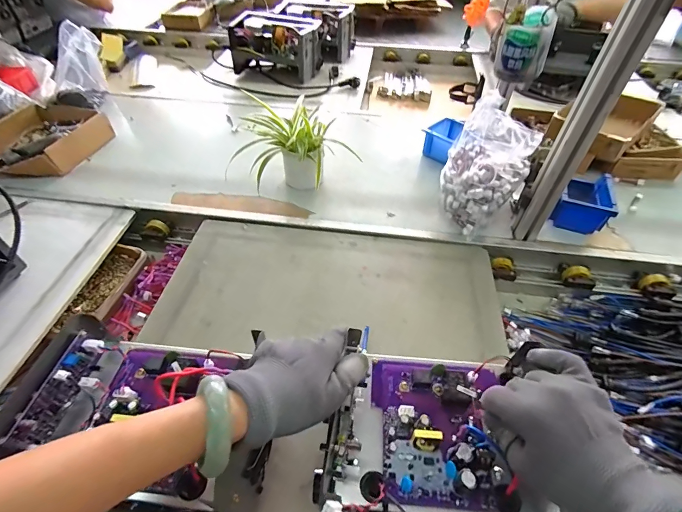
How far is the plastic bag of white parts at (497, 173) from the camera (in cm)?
71.8
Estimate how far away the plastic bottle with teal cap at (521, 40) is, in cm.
46.8
